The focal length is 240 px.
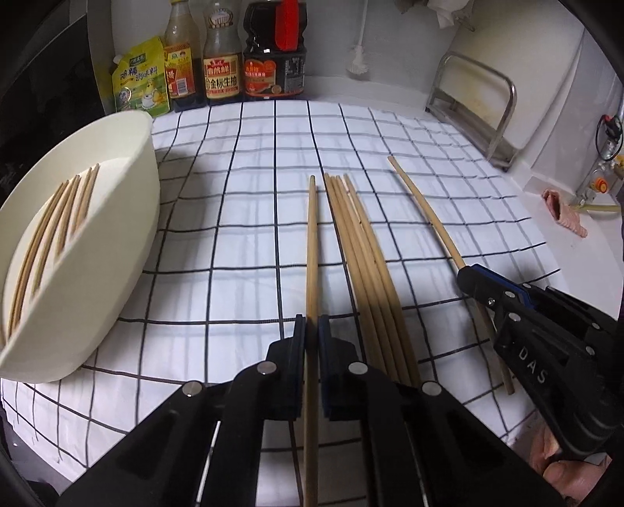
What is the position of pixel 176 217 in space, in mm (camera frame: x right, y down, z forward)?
(-116, -39, 179)

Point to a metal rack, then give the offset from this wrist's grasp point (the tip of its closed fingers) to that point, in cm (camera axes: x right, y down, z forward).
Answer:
(476, 105), offset (29.1, -31.0, 14.5)

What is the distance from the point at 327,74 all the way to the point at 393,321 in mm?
449

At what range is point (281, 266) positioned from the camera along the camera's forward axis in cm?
16.3

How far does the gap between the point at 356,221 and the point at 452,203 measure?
0.412 feet

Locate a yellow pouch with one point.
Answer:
[140, 78]

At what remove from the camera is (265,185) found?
208 millimetres

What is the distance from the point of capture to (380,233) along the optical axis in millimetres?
188

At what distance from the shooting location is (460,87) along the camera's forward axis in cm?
29.4

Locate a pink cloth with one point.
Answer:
(566, 211)

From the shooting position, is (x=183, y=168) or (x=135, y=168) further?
(x=183, y=168)

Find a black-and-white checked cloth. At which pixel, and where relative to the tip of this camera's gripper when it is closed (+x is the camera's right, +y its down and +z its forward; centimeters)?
(234,218), offset (-6.1, -6.9, 5.2)

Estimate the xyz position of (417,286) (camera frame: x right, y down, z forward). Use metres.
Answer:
(0.078, 0.018, 0.163)

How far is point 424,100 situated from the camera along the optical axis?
39.5 cm

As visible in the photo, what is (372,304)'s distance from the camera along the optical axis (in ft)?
0.487

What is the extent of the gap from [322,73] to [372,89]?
0.351 feet

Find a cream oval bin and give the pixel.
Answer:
(98, 250)

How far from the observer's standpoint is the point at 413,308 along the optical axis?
0.153m

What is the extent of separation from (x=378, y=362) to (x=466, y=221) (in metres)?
0.177

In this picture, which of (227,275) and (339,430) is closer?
(339,430)

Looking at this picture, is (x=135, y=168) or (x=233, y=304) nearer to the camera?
(x=135, y=168)

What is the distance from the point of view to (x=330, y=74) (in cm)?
35.3
